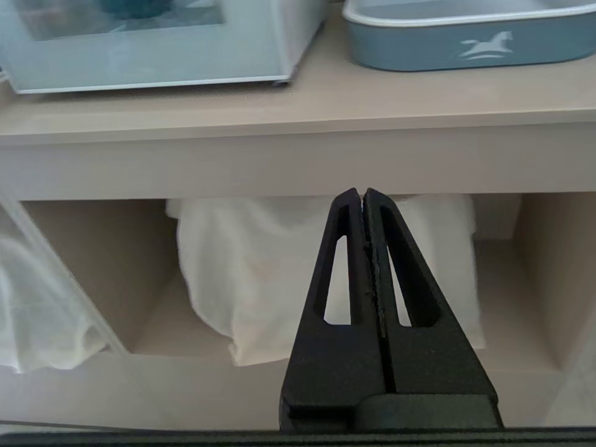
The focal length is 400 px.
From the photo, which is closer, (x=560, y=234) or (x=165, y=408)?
(x=560, y=234)

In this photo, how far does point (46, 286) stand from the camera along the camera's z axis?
33.45 inches

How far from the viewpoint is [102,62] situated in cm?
51.3

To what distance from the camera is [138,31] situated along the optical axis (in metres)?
0.482

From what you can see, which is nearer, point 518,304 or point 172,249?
point 518,304

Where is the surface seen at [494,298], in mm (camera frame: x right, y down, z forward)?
(401, 153, 791)

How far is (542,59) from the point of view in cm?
45.6

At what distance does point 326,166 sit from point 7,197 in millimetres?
456

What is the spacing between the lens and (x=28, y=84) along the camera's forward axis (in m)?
0.552

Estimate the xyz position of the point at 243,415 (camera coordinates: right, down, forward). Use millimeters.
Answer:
(-125, 444, 942)

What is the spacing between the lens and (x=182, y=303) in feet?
2.969

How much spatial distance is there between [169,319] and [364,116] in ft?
2.162

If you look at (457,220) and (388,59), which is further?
(457,220)

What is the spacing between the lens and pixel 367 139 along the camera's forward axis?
1.399 ft

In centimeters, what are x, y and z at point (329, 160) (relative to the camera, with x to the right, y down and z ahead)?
(3.6, -7.1, 45.4)

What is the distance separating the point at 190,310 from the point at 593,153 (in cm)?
77.6

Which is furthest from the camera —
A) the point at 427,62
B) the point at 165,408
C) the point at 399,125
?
the point at 165,408

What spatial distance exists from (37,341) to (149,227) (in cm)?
32.2

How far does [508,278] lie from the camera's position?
81.9 centimetres

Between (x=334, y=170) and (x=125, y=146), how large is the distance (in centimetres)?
24.7

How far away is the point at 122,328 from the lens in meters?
0.812

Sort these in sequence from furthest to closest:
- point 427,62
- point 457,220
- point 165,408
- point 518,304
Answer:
1. point 165,408
2. point 518,304
3. point 457,220
4. point 427,62

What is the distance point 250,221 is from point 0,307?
592 mm
